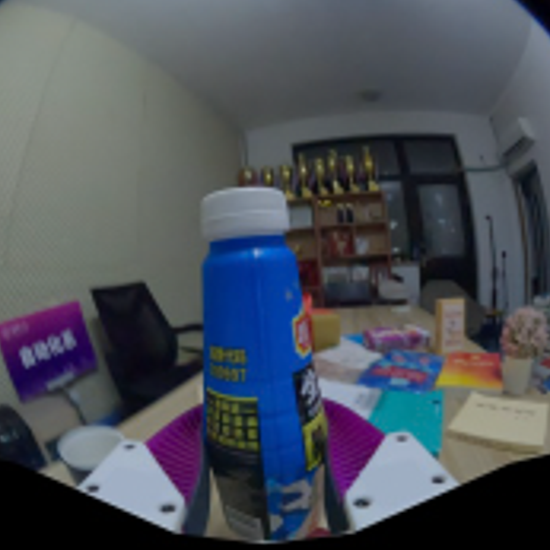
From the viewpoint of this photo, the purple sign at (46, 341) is 1.07 metres away.
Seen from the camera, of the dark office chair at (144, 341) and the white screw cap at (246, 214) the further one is the dark office chair.
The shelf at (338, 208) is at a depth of 3.25 metres.
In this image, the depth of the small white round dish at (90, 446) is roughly 0.19 metres.
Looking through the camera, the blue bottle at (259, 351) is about 0.10 metres away.
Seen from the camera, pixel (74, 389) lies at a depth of 1.21 metres.
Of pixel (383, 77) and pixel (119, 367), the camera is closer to pixel (119, 367).
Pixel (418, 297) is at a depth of 3.14 metres.
